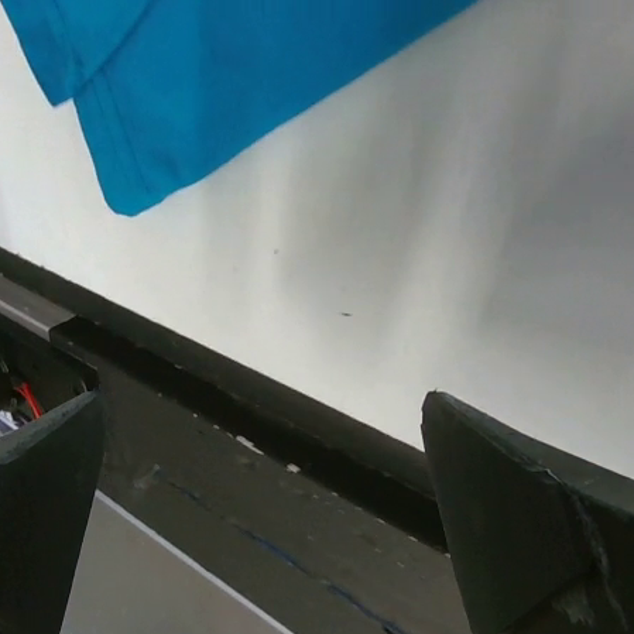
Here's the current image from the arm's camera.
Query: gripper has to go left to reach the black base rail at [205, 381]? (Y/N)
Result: Y
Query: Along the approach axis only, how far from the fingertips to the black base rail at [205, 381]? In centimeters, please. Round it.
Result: Looks like 8 centimeters.
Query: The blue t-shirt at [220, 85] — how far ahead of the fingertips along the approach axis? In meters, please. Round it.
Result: 0.11 meters in the pointing direction.
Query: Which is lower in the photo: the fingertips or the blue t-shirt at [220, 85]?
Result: In the photo, the fingertips appear lower than the blue t-shirt at [220, 85].
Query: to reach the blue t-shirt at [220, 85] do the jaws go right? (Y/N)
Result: N
